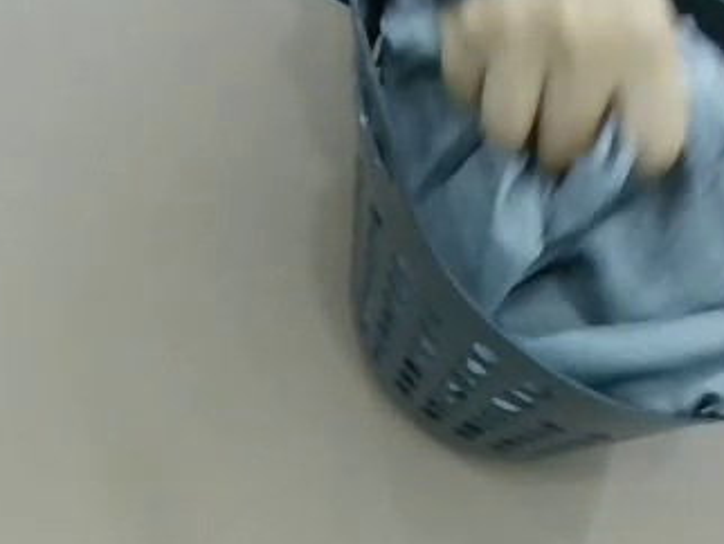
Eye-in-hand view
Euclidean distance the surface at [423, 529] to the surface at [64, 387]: 21.8 centimeters.
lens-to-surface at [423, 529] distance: 43.3 centimeters.
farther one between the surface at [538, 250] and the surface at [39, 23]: The surface at [39, 23].
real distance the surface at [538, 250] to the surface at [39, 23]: 41.8 centimeters.
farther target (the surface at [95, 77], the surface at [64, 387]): The surface at [95, 77].
